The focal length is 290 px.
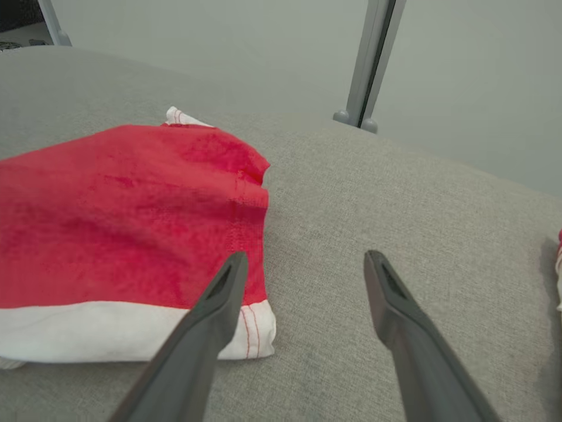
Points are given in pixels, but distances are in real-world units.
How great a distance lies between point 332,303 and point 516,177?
0.68m

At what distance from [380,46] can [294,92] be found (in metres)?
0.23

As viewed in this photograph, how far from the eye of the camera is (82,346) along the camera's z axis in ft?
0.43

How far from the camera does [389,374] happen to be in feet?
0.49

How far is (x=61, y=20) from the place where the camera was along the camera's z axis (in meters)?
0.96

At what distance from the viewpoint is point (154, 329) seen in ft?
0.46

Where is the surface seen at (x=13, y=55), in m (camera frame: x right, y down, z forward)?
(-0.419, -0.243, 0.480)

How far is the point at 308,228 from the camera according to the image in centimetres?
22.8

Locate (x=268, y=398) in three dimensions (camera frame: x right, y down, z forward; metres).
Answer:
(-0.007, 0.094, 0.139)

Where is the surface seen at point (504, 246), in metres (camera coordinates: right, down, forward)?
(0.190, 0.030, 0.231)

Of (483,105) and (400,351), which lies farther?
(483,105)

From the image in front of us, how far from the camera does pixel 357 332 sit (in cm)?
16.6

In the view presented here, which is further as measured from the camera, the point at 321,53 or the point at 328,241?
the point at 321,53

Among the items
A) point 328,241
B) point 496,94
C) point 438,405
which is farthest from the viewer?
point 496,94

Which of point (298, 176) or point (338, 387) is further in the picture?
point (298, 176)

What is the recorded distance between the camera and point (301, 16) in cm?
66.6

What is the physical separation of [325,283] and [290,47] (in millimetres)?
674

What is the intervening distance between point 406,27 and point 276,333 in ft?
2.18

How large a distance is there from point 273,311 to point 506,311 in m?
0.16

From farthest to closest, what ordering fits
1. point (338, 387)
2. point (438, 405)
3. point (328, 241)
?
1. point (328, 241)
2. point (338, 387)
3. point (438, 405)

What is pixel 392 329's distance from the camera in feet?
0.26

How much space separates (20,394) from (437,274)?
0.26 meters

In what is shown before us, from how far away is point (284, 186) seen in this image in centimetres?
27.0
